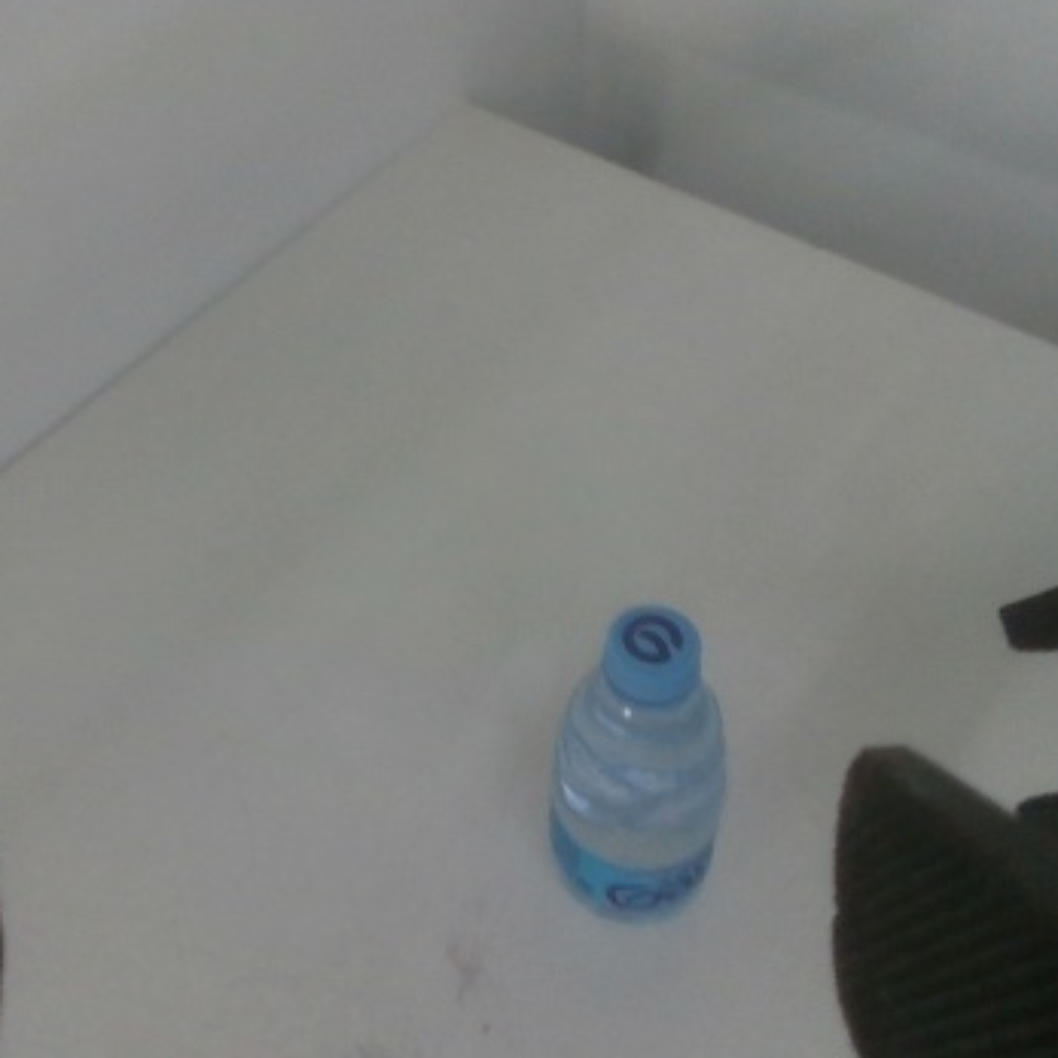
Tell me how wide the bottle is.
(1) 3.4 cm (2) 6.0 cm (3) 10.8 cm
2
